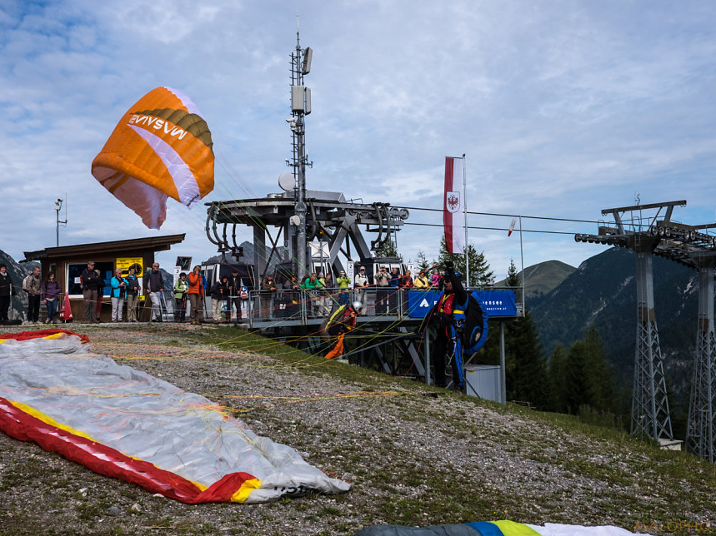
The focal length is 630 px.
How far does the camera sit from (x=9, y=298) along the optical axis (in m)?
19.2

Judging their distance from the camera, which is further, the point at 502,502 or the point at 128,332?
the point at 128,332

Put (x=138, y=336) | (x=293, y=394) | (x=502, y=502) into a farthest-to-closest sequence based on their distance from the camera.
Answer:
(x=138, y=336)
(x=293, y=394)
(x=502, y=502)

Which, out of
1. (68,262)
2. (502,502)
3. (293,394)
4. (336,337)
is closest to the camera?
(502,502)

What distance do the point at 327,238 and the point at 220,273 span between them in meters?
7.31

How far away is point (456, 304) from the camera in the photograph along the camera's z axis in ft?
51.4

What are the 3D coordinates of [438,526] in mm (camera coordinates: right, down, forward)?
(764, 2456, 6069)

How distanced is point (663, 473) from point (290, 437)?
6013 millimetres

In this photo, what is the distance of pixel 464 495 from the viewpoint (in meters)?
8.11

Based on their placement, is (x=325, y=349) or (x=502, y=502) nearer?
(x=502, y=502)

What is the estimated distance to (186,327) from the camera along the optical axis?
20.1m

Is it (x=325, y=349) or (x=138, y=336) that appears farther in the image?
(x=325, y=349)

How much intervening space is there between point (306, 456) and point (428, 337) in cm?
1634

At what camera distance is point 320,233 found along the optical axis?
29801mm

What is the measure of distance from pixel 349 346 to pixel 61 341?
15.9 metres

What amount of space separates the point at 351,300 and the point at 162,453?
14.3 m

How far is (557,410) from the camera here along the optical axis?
2391 inches

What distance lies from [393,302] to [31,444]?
16184 millimetres

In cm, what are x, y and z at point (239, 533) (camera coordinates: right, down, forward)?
(-114, 255, 605)

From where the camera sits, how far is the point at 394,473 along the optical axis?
28.2ft

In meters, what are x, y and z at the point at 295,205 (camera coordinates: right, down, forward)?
(-2.66, -2.67, 26.80)

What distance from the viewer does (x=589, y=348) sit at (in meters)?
73.1

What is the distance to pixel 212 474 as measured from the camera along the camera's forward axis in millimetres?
7281
